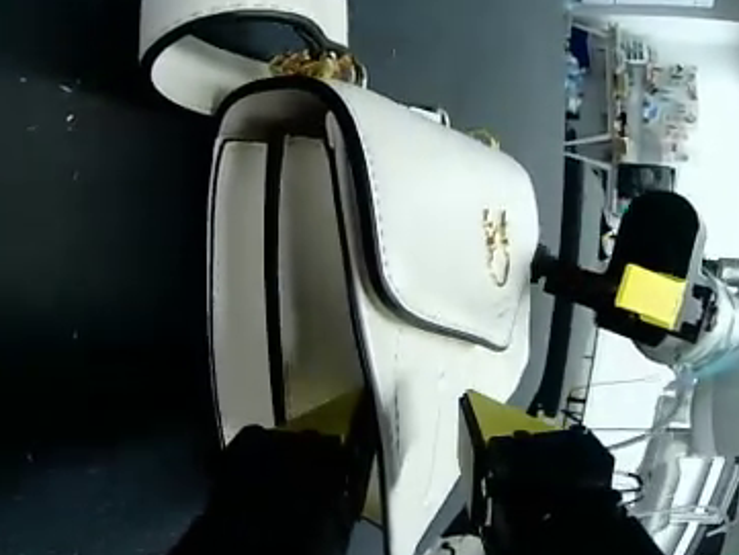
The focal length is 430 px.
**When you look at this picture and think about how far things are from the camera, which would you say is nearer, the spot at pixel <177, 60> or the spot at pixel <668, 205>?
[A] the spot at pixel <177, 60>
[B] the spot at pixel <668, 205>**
A

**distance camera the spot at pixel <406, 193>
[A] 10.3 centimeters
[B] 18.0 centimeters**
A

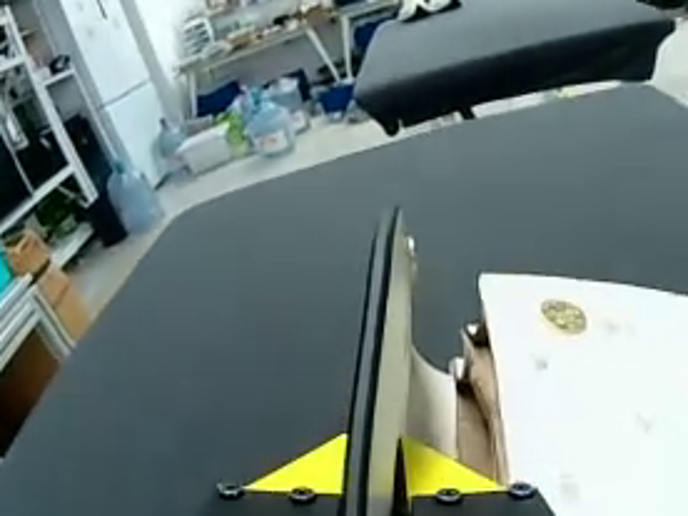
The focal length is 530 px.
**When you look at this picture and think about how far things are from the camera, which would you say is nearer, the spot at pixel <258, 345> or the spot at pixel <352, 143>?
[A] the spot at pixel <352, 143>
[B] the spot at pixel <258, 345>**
B

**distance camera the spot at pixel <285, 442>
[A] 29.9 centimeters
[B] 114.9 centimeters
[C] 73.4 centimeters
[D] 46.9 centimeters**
A

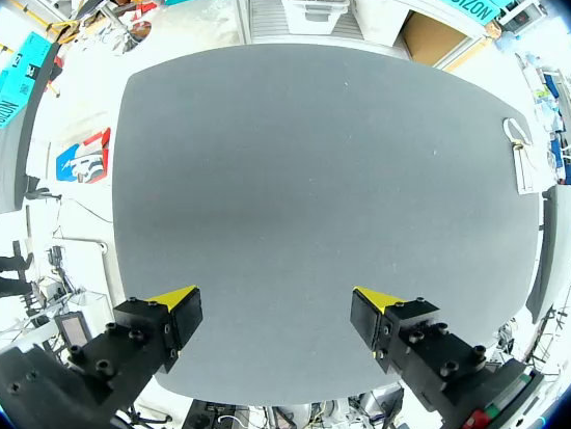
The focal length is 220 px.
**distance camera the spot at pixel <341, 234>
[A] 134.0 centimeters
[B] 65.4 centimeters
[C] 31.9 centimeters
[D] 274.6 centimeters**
C

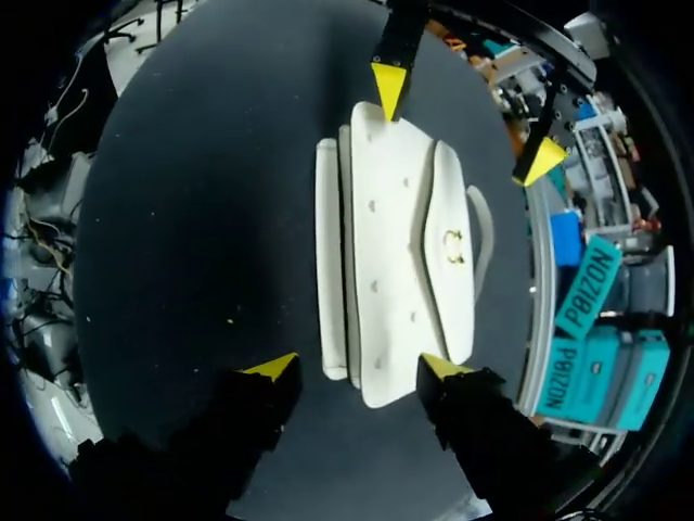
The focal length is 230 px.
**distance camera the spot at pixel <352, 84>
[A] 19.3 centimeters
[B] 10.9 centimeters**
A

